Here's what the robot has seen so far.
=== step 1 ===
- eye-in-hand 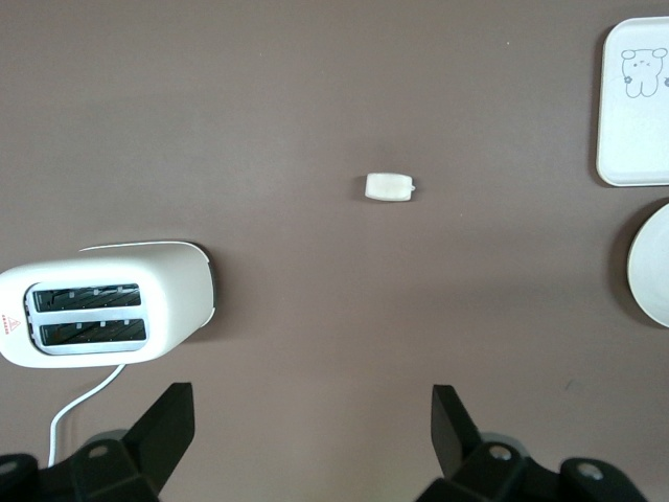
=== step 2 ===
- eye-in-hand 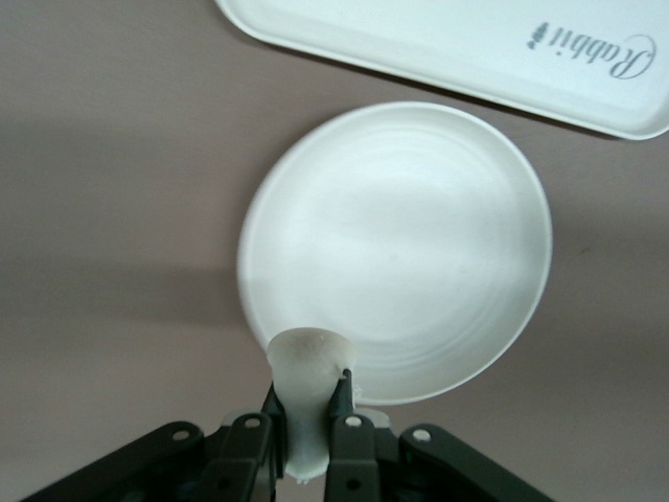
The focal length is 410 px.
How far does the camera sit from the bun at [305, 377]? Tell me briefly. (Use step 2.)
Somewhere near 13.6 cm.
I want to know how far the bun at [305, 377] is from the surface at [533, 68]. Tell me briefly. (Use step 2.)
Around 22.8 cm.
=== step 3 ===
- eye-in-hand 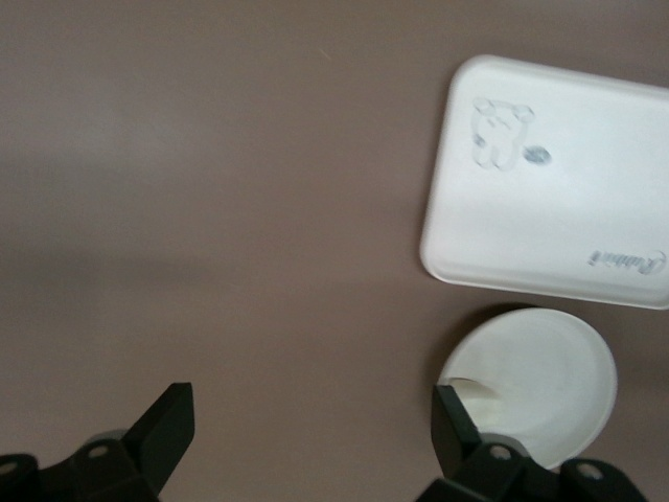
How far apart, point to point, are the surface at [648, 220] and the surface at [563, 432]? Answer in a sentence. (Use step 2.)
I'd say 18.3 cm.
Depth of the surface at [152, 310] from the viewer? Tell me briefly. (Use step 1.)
Roughly 46.1 cm.
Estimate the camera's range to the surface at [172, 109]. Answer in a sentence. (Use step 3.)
That's 37.3 cm.
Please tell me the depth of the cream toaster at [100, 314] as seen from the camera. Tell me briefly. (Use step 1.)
48.2 cm or so.
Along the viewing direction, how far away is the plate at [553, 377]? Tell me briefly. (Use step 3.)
44.7 cm, roughly.
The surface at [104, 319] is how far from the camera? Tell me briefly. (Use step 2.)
Close to 26.1 cm.
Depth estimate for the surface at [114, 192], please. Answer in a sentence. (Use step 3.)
I'd estimate 38.5 cm.
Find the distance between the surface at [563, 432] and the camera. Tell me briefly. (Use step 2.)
Somewhere near 33.6 cm.
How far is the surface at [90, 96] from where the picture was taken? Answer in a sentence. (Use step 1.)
It's roughly 58.4 cm from the lens.
